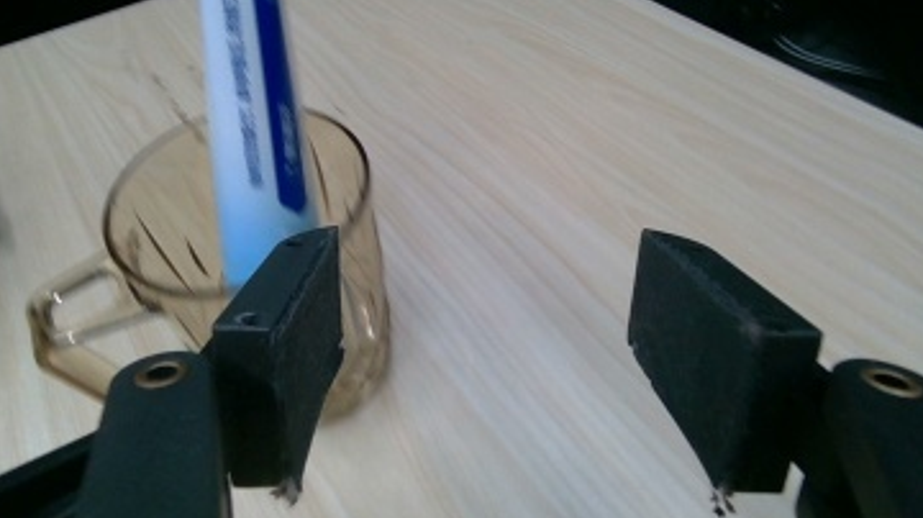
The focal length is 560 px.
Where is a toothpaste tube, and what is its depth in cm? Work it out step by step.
Pixel: (265, 203)
Edges: (209, 102), (293, 92)
Size in pixels = √((293 − 209)² + (102 − 92)²) = 85 px
Real size ≈ 2.2 cm
Distance = focal length × real size / size in pixels = 560 × 2.2 / 85 = 14.5 cm
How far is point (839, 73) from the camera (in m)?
1.388
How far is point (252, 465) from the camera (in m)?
0.072
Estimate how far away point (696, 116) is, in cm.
32.9
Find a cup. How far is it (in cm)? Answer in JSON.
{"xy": [170, 232], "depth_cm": 18.5}
